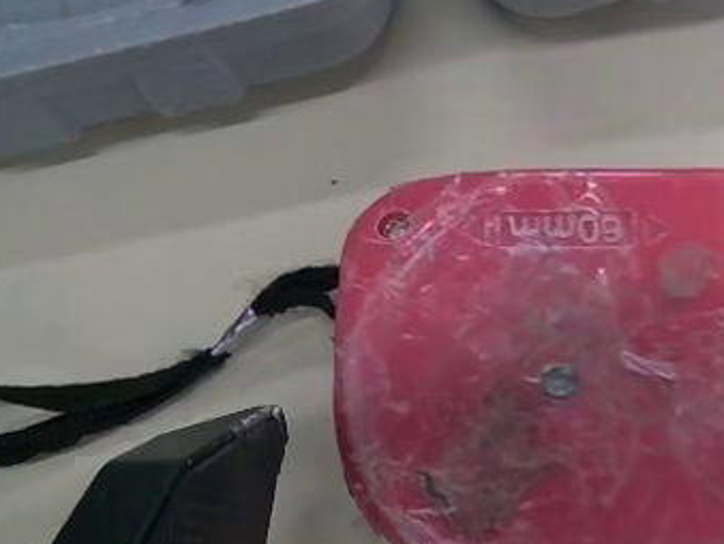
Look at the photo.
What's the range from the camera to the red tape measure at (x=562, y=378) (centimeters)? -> Around 9.5cm
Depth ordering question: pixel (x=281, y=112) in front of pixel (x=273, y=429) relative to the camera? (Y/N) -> N
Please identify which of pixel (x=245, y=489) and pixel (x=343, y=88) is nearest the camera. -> Pixel (x=245, y=489)
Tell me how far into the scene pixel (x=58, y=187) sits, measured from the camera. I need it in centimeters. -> Around 13.2cm
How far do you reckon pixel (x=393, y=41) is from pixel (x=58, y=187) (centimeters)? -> Around 5.4cm
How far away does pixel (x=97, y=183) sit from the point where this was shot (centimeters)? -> Around 13.1cm
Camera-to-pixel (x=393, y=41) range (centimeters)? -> Around 13.4cm
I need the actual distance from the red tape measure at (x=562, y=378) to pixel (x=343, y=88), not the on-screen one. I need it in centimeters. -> Around 5.9cm
